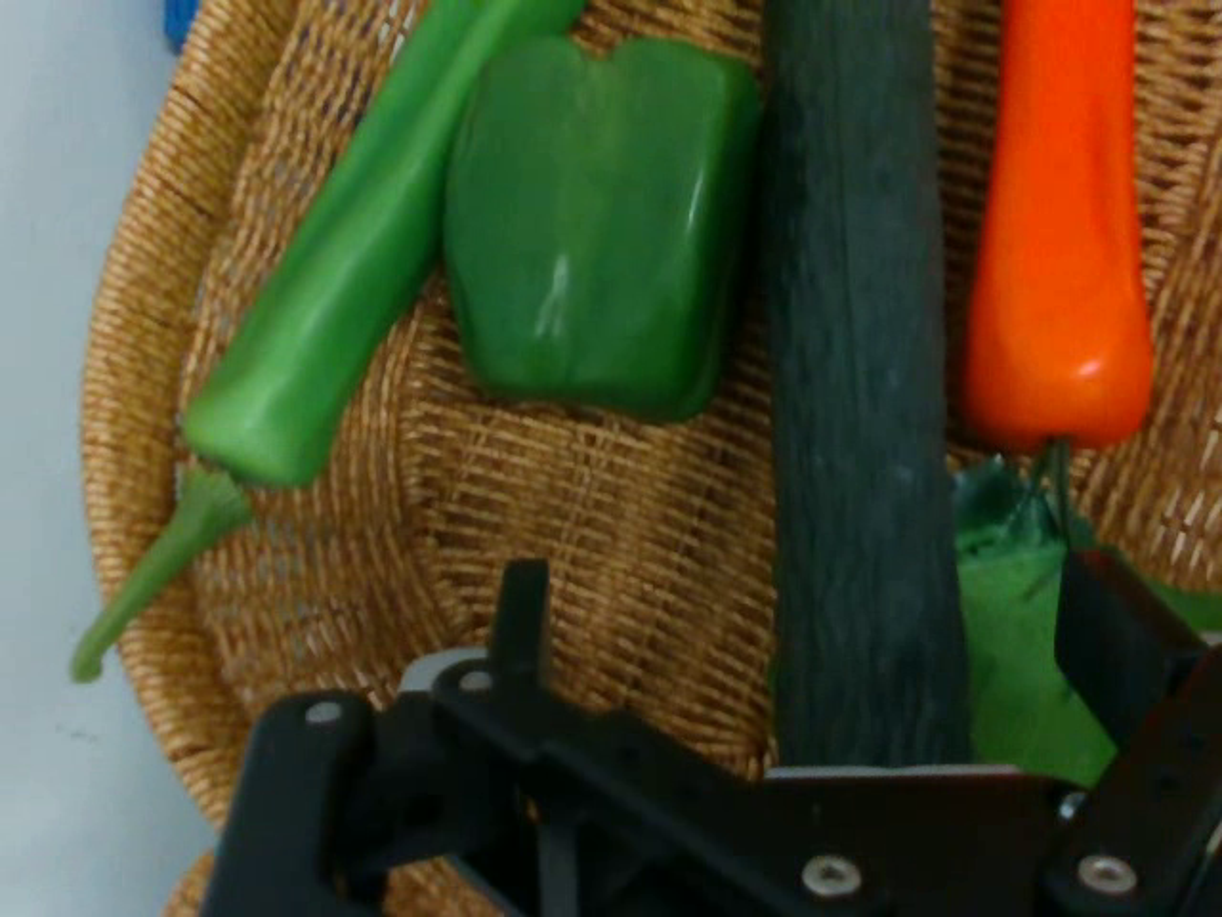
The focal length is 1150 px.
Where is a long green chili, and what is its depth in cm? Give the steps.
Location: (325, 325)
Endpoints: (257, 297), (367, 363)
Span in pixels = √((367 - 257)² + (363 - 297)²) = 128 px
Actual span ≈ 2.9 cm
Depth = focal length × actual span / span in pixels = 1150 × 2.9 / 128 = 26.1 cm
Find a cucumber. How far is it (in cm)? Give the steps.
Location: (860, 384)
Endpoints: (775, 384), (944, 380)
Span in pixels = √((944 - 775)² + (384 - 380)²) = 169 px
Actual span ≈ 3.3 cm
Depth = focal length × actual span / span in pixels = 1150 × 3.3 / 169 = 22.5 cm
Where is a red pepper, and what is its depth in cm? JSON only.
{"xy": [1060, 247], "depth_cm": 24.0}
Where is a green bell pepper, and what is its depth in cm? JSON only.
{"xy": [590, 228], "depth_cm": 24.0}
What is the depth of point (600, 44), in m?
0.302
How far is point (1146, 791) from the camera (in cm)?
10.6
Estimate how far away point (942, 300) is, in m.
0.238
